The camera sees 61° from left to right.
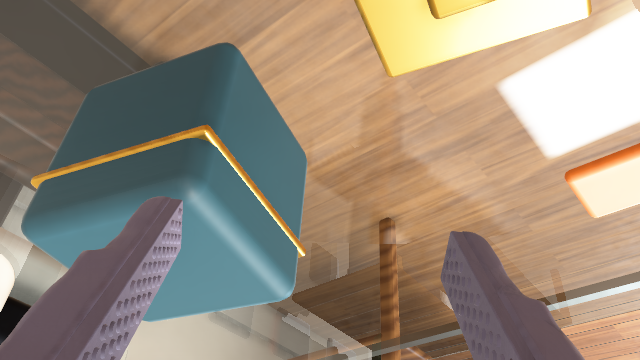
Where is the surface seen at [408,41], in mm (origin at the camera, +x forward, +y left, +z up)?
(230, -37, 58)

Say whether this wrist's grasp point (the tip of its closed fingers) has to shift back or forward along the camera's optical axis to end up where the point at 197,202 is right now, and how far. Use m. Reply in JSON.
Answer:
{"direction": "forward", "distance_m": 0.023}

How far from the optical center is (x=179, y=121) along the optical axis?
211 millimetres

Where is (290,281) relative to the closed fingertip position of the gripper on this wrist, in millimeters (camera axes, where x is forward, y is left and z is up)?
(71, 11, -26)

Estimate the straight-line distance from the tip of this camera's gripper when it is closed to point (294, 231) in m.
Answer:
0.086

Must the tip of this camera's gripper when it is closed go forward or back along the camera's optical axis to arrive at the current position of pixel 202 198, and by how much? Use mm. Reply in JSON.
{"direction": "forward", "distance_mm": 24}

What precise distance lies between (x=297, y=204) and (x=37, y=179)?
0.113 meters

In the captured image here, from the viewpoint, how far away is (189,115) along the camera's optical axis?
21.0cm

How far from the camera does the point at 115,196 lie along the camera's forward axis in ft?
0.647

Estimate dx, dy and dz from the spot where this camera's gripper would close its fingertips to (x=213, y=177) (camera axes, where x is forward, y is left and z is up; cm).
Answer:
(2.9, 3.7, 1.9)

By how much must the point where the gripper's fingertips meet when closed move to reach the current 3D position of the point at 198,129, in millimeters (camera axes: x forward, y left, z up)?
(32, 43, 37)

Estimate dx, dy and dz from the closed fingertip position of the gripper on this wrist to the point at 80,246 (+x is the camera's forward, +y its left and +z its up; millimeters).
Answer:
(47, 92, -8)

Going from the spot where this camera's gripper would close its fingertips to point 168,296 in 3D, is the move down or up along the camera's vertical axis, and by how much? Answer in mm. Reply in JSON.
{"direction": "down", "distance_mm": 33}

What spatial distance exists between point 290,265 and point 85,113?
116mm

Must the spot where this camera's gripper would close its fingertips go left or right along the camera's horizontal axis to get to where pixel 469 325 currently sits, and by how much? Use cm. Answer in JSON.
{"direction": "right", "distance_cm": 3.9}

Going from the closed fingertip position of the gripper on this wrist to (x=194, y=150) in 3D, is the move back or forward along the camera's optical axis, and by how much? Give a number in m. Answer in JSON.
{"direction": "forward", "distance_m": 0.029}

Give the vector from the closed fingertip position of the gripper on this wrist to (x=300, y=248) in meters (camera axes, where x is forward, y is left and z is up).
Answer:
(0.086, 0.007, -0.013)

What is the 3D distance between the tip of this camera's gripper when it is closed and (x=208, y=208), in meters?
0.047

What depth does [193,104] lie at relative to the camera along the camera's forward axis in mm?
214

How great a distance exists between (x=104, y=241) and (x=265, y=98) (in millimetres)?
96
